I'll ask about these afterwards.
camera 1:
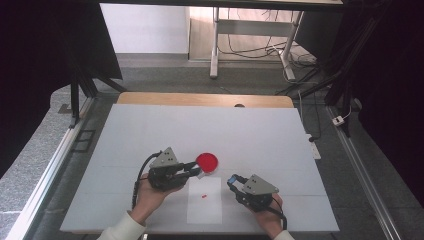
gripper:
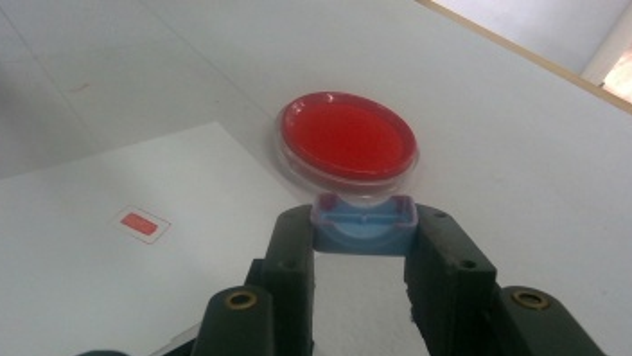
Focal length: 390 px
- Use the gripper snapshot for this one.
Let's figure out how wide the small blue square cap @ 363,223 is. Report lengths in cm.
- 1.0 cm
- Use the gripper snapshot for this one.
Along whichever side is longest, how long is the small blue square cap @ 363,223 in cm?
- 2.2 cm
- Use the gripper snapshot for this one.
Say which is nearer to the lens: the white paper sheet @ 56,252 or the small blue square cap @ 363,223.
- The small blue square cap
